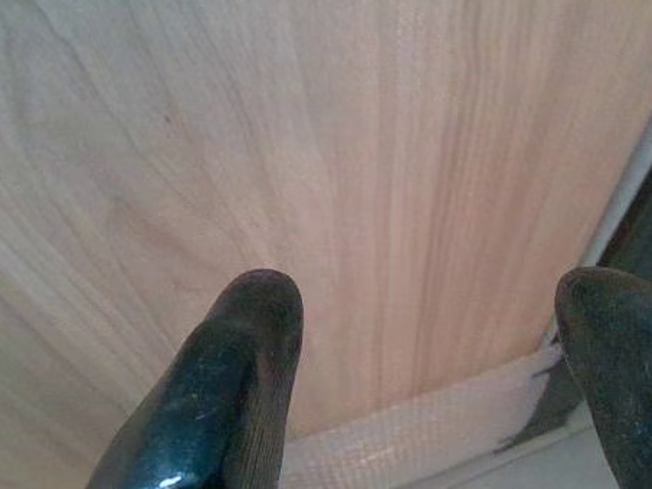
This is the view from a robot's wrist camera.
From the surface at x=170, y=179 to the wooden cabinet door at x=337, y=133 it is 6.5 centimetres.
The wooden cabinet door at x=337, y=133 lies at roughly 22.5 centimetres from the camera.
Along the camera's viewing axis, the surface at x=351, y=45 is 19.7 centimetres out.
